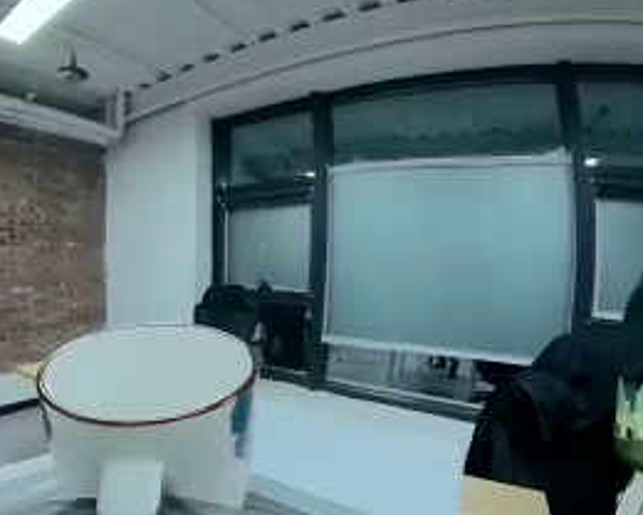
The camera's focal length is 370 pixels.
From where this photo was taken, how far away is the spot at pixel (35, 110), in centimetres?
around 229.3 cm

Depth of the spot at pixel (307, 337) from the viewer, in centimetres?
around 299.4 cm

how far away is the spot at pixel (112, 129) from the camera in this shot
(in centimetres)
around 304.0 cm

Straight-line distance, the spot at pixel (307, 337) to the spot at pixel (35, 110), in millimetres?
around 2820 mm

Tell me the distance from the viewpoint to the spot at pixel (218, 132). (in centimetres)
around 331.8 cm

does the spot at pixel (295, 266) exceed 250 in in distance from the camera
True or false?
false

